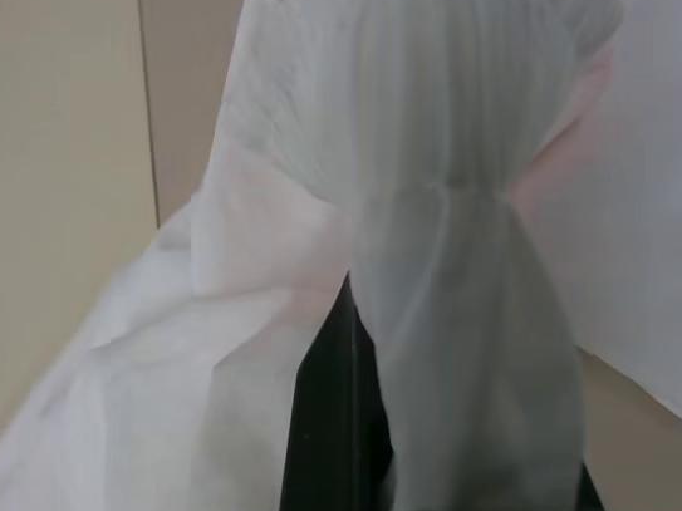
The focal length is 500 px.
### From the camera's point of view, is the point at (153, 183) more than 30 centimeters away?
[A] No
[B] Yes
A

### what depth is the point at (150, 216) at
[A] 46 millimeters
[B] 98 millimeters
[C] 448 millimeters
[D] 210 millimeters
D

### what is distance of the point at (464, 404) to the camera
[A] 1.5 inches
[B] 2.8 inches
B

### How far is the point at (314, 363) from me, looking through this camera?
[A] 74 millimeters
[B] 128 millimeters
A

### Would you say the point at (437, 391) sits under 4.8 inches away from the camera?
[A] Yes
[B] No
A

